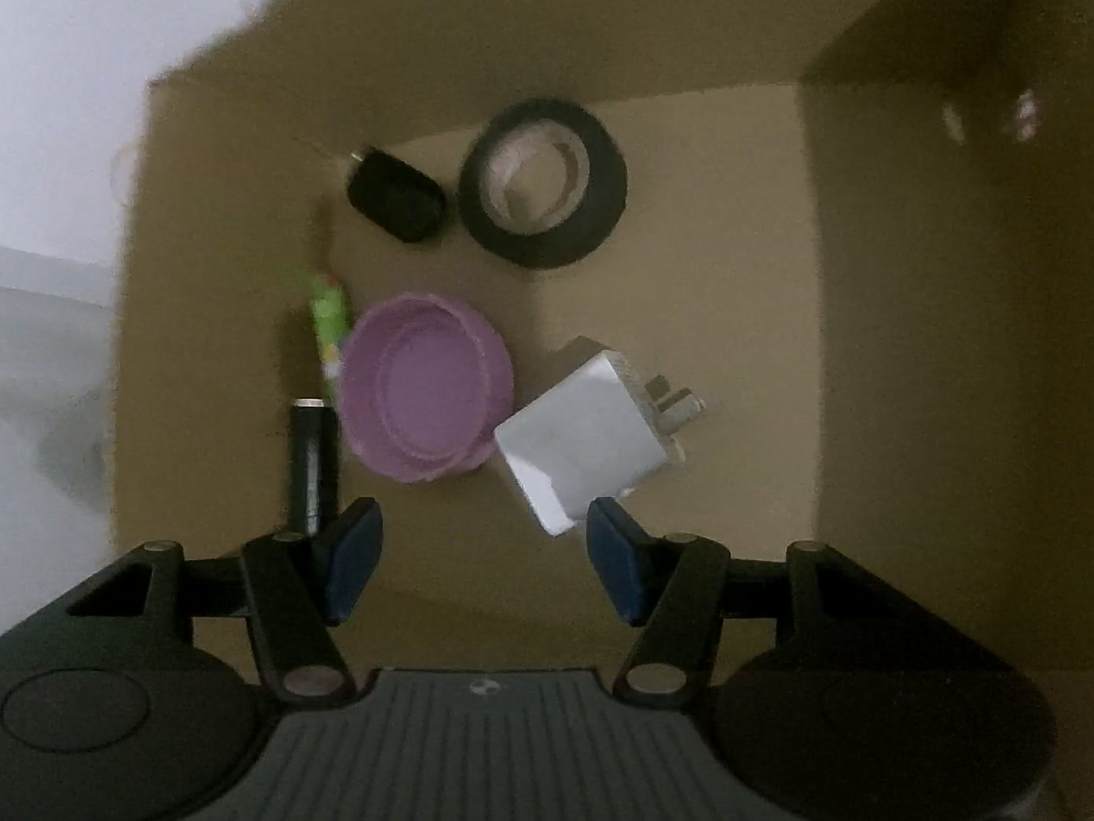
1. Can you estimate how wide the small black case actually is?
Roughly 3.1 centimetres.
2. What's nearer the camera in this picture, the black cylinder or the box?
The box.
